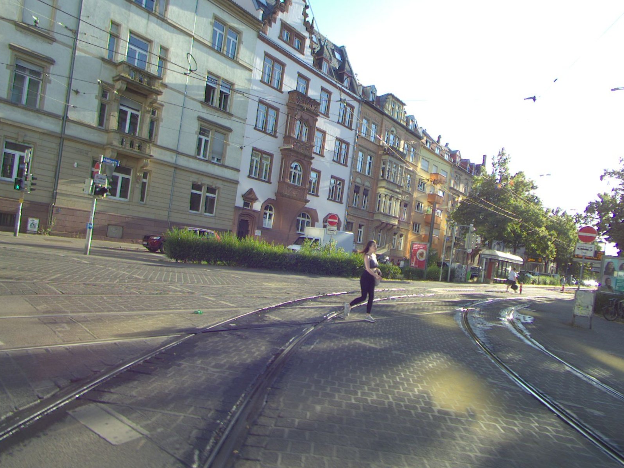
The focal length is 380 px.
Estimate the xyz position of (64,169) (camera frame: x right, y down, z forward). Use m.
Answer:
(-13.87, -3.45, 22.52)

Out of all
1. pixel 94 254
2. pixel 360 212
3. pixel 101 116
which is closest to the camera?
pixel 94 254

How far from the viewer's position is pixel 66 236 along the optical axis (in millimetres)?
22719

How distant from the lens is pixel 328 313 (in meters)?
9.22

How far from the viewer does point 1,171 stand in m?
20.8

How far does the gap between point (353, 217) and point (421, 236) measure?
16.5 m

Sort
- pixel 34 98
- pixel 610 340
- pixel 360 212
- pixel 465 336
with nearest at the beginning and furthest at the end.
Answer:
pixel 465 336, pixel 610 340, pixel 34 98, pixel 360 212

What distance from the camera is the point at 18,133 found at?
830 inches

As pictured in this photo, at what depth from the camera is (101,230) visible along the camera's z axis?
78.8 feet

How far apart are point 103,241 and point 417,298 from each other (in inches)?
749

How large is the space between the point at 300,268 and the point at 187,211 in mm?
12611

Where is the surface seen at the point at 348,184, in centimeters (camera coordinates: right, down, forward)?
(389, -507, 4115)

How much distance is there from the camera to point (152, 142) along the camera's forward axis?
2481 cm

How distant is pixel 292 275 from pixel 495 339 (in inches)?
433

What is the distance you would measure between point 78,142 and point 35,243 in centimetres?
722

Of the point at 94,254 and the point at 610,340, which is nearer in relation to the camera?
the point at 610,340

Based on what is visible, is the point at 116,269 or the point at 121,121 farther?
the point at 121,121

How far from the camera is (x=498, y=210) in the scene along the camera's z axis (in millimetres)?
47459

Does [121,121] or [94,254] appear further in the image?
[121,121]

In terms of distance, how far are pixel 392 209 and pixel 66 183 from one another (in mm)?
33388

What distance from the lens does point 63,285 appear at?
27.6 ft

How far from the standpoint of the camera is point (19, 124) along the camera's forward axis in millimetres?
21001

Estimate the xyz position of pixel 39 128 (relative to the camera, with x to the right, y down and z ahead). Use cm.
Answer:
(-1460, -542, 2166)
